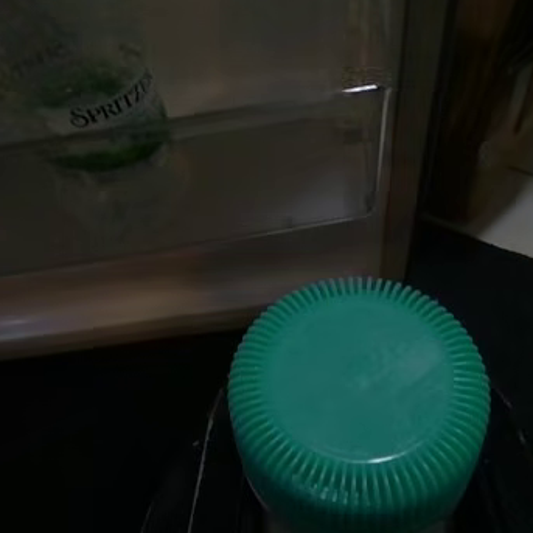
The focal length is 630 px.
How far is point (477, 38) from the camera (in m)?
0.291
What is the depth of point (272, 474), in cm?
6.8
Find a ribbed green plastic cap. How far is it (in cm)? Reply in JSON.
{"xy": [359, 383], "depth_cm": 7.2}
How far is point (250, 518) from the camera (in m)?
0.072
